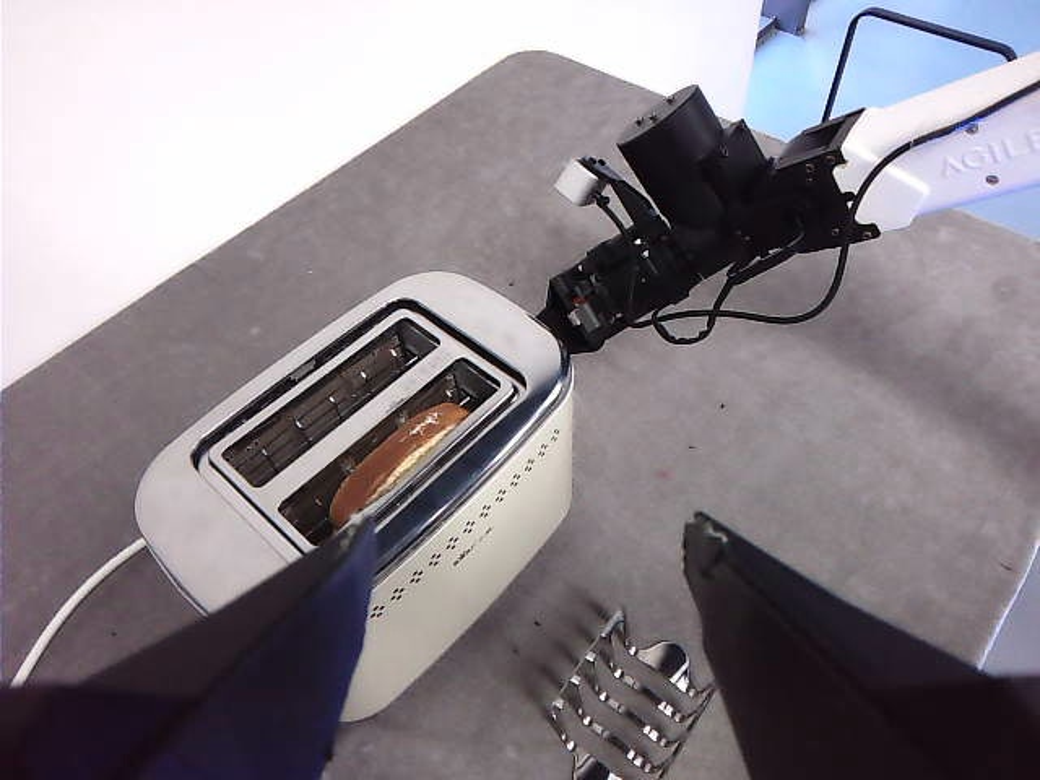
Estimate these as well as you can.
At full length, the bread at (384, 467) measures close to 3.8 inches.
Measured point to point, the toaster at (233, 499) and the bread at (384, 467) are 3.2 inches apart.
